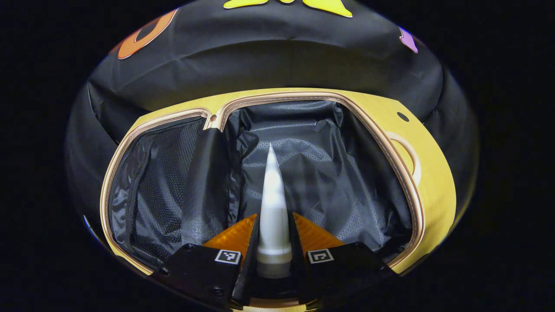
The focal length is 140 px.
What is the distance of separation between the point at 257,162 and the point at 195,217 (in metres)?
0.134

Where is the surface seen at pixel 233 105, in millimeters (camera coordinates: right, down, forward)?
(-71, -97, 202)

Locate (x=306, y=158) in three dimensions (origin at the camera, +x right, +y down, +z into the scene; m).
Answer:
(0.047, 0.002, 0.214)

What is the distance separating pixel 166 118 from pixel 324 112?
29.9cm

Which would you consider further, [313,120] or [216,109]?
[216,109]

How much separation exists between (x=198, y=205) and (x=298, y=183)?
133 mm

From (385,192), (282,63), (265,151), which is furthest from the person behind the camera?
(282,63)

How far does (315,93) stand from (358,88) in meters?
0.283

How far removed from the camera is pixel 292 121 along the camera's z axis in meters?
0.249

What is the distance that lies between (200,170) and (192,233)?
0.244 ft

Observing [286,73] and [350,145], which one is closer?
[350,145]

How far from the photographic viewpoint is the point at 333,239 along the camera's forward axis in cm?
8.0

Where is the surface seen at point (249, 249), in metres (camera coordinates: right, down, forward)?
(-0.019, 0.071, 0.072)

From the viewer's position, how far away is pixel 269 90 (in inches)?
13.79

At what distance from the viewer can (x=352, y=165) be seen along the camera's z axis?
0.184 m

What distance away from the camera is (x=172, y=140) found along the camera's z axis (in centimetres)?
17.4

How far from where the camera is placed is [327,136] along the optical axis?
0.229 m

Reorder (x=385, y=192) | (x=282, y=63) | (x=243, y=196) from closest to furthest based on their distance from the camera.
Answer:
(x=385, y=192) < (x=243, y=196) < (x=282, y=63)

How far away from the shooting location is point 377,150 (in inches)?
5.70

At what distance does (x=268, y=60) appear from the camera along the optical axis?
0.267 meters

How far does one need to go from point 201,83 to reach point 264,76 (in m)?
0.181

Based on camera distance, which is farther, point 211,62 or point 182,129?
point 211,62

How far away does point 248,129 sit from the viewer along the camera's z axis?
0.246 meters
